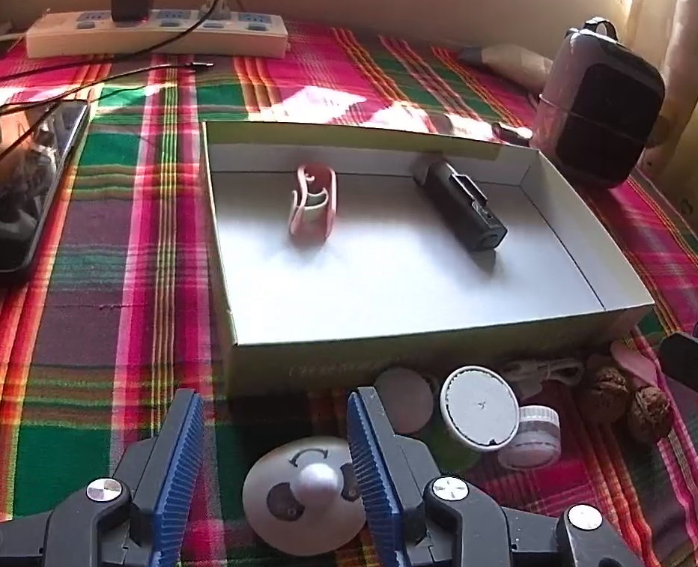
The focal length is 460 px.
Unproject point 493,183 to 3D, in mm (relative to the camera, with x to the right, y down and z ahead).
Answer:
(108, -73, 325)

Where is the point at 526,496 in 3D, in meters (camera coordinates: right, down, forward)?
(0.079, 0.089, 0.172)

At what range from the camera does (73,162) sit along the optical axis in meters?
0.23

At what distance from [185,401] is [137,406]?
0.07 metres

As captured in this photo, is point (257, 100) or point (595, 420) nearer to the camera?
point (595, 420)

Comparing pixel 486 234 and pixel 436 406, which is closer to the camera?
pixel 436 406

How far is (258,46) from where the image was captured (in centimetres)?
38.4

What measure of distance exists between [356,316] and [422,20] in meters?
0.51

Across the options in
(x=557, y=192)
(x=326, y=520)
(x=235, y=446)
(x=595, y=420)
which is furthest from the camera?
(x=557, y=192)

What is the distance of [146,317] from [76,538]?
0.437ft

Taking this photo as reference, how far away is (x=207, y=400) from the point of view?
164 millimetres

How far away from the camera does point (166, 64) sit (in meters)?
0.35

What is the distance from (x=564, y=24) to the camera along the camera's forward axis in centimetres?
57.5

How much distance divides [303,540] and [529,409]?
101mm

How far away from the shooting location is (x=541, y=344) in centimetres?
20.8

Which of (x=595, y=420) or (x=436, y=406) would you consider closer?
(x=436, y=406)

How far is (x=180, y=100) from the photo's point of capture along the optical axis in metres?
0.31

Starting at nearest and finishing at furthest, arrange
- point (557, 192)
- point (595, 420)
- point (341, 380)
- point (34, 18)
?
point (341, 380), point (595, 420), point (557, 192), point (34, 18)

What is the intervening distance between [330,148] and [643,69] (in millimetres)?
290

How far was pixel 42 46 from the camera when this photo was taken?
31.7 centimetres

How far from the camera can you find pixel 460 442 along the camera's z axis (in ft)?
0.49

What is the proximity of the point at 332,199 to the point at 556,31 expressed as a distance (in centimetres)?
59.0

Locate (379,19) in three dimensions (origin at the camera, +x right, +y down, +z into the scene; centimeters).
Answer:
(5.1, -34.3, 53.5)
